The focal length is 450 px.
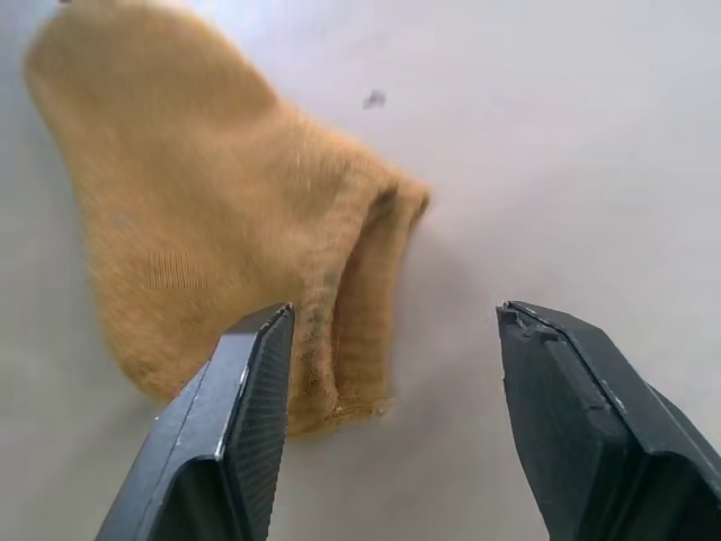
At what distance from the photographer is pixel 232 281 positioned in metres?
0.131

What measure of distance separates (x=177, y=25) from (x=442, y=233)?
0.420 ft

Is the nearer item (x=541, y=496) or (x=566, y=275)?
(x=541, y=496)

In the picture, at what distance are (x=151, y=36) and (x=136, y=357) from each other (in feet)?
0.400

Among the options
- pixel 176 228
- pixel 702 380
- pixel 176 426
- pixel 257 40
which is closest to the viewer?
pixel 176 426

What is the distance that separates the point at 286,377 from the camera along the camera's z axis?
0.312 ft

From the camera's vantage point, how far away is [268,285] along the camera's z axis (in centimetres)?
12.5

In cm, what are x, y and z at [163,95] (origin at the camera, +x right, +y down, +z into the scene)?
(-7.0, -6.4, 16.1)

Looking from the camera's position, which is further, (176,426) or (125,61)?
(125,61)

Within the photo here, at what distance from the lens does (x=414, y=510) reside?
0.298 ft

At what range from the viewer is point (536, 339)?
78mm

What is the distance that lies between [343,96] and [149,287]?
0.104 m

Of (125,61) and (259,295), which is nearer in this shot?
(259,295)

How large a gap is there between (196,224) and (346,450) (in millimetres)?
83

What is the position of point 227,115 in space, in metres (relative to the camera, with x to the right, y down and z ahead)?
(-0.046, -0.056, 0.158)

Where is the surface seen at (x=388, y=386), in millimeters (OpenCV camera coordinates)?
(9, 30, 114)

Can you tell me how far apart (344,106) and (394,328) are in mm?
96

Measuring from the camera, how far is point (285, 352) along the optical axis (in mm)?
95

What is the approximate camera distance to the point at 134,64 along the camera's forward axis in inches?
6.43

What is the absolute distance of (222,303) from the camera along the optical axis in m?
0.130

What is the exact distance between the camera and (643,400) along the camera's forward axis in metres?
0.062

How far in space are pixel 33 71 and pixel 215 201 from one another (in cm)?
10.1

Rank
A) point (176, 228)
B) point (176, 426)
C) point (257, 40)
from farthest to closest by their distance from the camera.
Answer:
1. point (257, 40)
2. point (176, 228)
3. point (176, 426)
